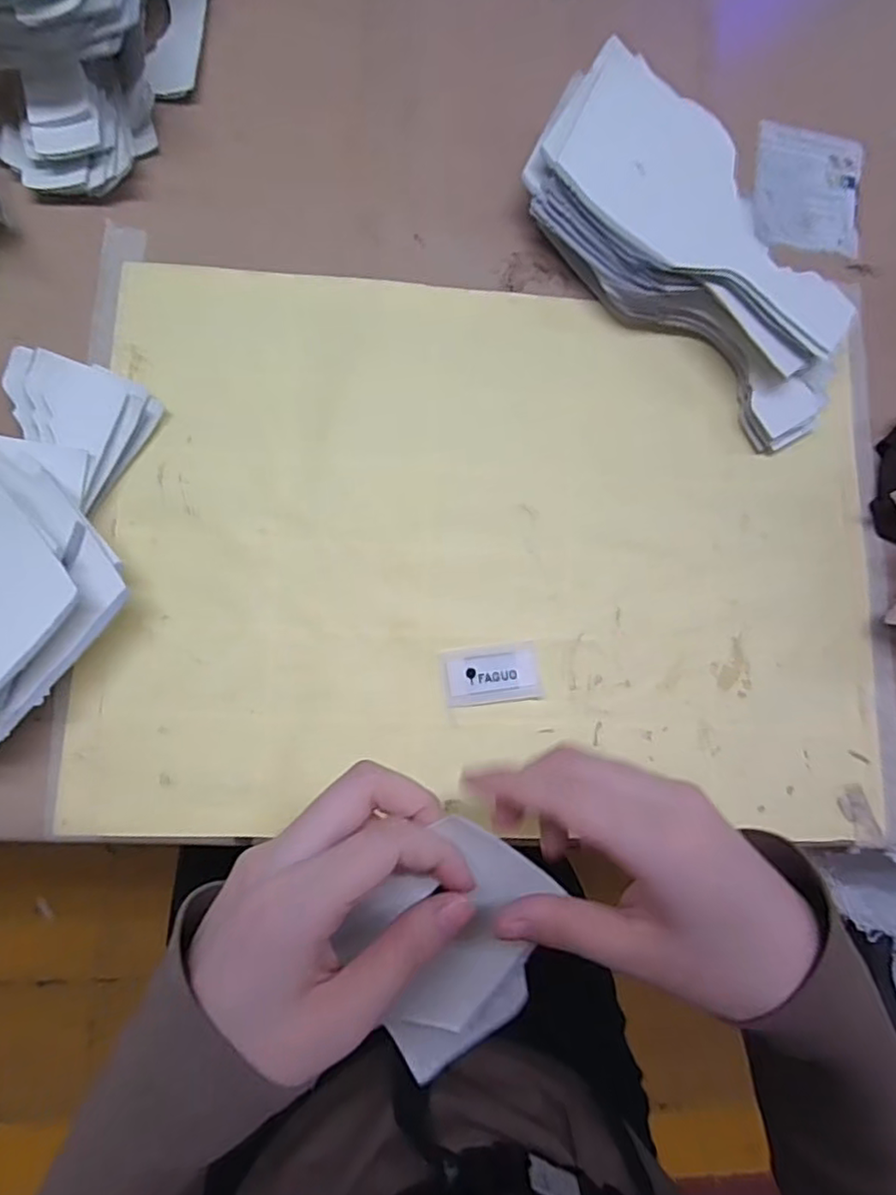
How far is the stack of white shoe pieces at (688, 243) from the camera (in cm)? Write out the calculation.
Edge pixels: (550, 116), (825, 394)
Real size ≈ 23.1 cm
Size in the image = √((825 − 550)² + (394 − 116)²) = 391 px
Focal length ≈ 620 px
Depth = focal length × real size ÷ size in the image = 620 × 23.1 ÷ 391 = 36.6 cm
